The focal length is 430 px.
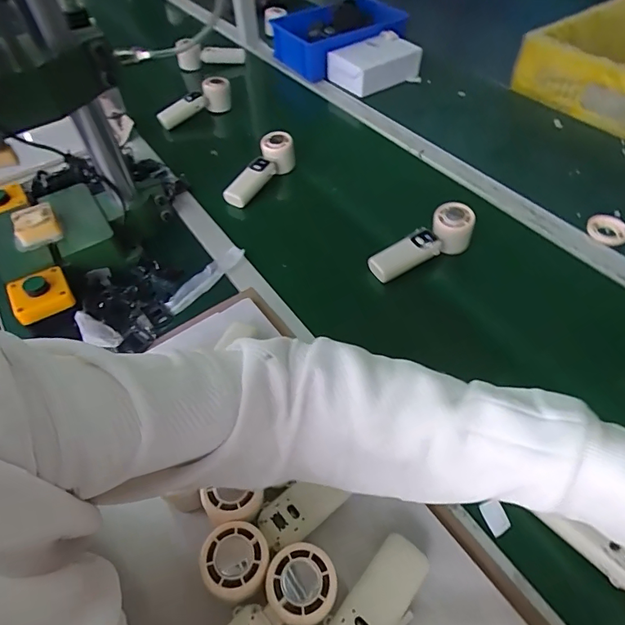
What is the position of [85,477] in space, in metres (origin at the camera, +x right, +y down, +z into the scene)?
(-0.120, 0.087, 0.226)

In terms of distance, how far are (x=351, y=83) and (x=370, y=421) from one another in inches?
35.10

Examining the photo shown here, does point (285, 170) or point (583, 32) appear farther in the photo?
point (583, 32)

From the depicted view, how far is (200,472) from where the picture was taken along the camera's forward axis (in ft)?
0.949

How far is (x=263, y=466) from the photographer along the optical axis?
1.002 feet

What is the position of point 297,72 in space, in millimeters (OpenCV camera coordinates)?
(-37, -566, 1011)

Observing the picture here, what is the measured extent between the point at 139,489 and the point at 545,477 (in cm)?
24.9

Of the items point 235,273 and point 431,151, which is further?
point 431,151

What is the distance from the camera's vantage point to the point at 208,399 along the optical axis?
27.1cm

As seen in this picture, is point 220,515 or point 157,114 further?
point 157,114

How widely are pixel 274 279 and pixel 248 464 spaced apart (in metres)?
0.519

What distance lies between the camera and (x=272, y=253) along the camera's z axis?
0.772 m

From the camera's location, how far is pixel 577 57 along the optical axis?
34.35 inches

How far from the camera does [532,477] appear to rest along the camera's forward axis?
9.65 inches

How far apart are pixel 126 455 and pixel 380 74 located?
94.3 centimetres

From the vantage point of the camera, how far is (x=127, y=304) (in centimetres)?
59.8

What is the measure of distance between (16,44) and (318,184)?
449mm

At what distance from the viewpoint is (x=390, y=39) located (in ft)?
3.148

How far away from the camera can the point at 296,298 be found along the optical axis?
82.0cm

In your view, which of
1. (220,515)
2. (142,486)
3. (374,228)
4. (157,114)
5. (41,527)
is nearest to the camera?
(41,527)

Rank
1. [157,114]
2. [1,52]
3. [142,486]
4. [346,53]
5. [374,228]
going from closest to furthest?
[142,486] → [1,52] → [374,228] → [157,114] → [346,53]

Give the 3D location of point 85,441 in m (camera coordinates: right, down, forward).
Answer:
(-0.116, 0.065, 0.218)

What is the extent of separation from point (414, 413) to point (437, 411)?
0.014 meters
